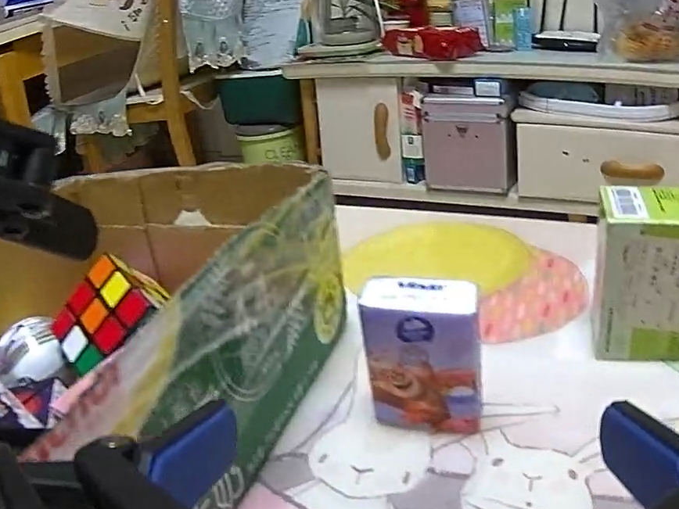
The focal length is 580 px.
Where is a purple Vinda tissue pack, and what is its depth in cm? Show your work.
Location: (422, 364)
Opposite edges: (365, 357), (480, 354)
Size in the image = √((480 - 365)² + (357 - 354)²) = 115 px
Actual size ≈ 4.7 cm
Distance = focal length · actual size / size in the image = 580 · 4.7 / 115 = 23.7 cm
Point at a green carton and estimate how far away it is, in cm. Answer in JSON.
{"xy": [660, 274], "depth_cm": 25.9}
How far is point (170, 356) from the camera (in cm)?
17.0
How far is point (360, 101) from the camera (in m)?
1.304
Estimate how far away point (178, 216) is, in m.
0.330
